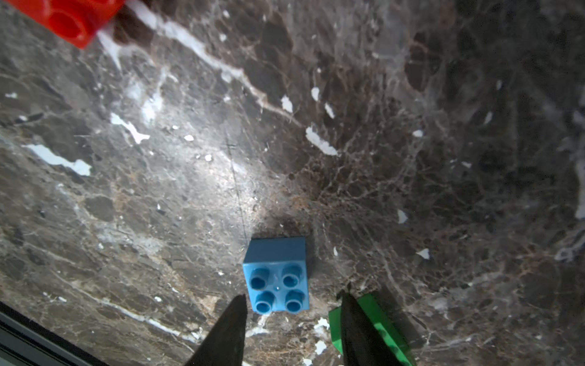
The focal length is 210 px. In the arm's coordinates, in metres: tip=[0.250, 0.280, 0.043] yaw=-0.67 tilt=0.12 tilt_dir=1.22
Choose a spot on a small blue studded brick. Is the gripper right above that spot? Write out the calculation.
Small blue studded brick: at (275, 275)
Going straight down, the gripper lands at: (291, 289)
Gap right in the picture ≈ -0.009 m
Gap up in the picture ≈ 0.006 m
Picture right, in the arm's axes = (cos(yaw), sin(yaw)) = (cos(-0.67), sin(-0.67)) = (0.784, -0.621)
Picture up, in the arm's axes = (-sin(yaw), cos(yaw)) = (0.621, 0.784)
Move = gap right · picture right + gap up · picture up = -0.009 · (0.784, -0.621) + 0.006 · (0.621, 0.784) = (-0.003, 0.010) m
New position = tip + move = (0.250, 0.280) + (-0.003, 0.010) = (0.247, 0.290) m
Length of the move = √((-0.003)² + 0.010²) = 0.010 m
Lined up (within 0.02 m)? 0.010 < 0.02, so yes
